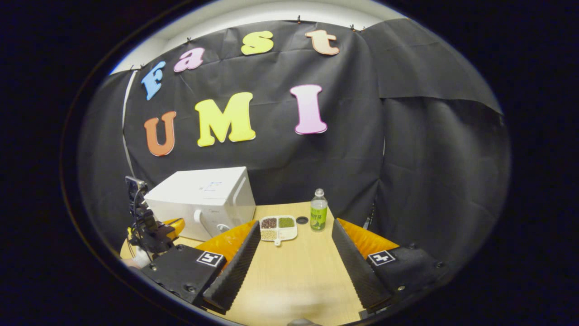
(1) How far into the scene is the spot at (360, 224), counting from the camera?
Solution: 0.958 m.
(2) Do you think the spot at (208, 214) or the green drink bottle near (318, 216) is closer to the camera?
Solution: The spot at (208, 214).
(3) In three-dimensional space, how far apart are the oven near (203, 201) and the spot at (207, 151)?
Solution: 0.488 m.
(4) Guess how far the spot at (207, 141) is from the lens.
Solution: 0.717 m.
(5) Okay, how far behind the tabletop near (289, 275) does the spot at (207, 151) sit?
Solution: 0.421 m.
